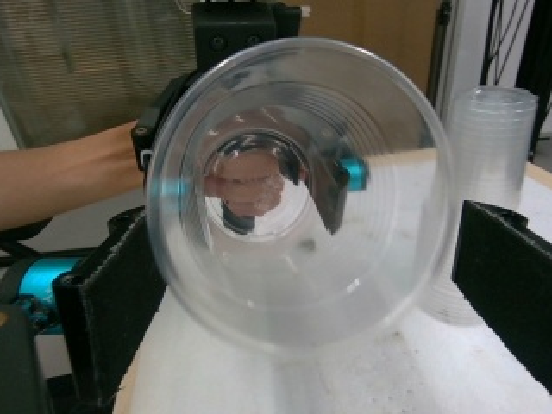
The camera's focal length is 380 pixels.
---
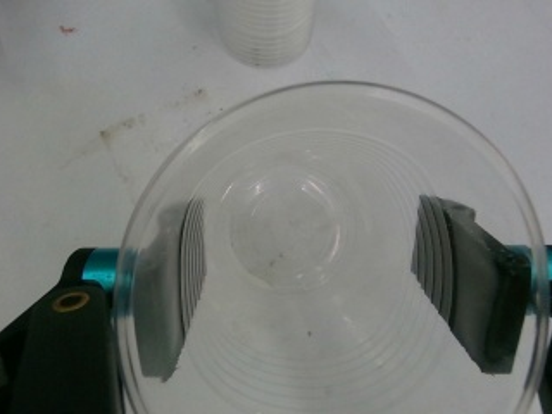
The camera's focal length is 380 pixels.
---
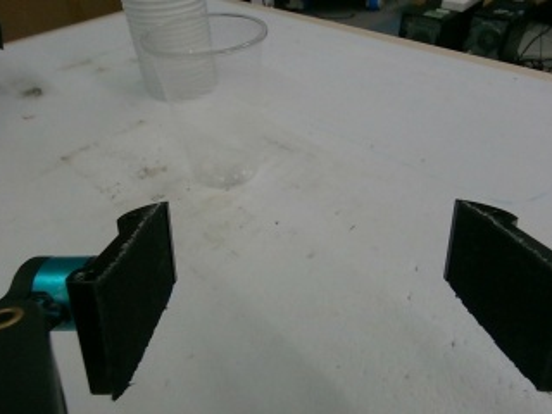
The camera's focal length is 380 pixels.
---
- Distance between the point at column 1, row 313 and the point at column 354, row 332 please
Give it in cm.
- 14.5 cm
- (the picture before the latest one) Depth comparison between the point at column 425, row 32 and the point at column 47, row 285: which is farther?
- the point at column 425, row 32
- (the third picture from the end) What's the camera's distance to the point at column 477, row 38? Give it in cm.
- 202.4 cm
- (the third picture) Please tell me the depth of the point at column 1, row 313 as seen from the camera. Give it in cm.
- 6.0 cm
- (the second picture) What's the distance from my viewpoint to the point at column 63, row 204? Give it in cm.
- 22.7 cm
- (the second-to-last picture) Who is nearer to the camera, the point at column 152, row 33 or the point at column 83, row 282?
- the point at column 83, row 282
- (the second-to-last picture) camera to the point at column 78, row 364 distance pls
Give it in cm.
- 5.1 cm
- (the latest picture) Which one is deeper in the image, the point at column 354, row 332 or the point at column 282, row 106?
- the point at column 282, row 106
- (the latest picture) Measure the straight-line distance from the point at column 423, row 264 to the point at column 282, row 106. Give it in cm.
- 19.3 cm
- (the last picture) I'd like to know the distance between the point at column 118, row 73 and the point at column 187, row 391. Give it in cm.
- 35.3 cm
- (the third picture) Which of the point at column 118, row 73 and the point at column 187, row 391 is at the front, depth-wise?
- the point at column 187, row 391
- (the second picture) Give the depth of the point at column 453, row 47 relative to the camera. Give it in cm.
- 27.9 cm
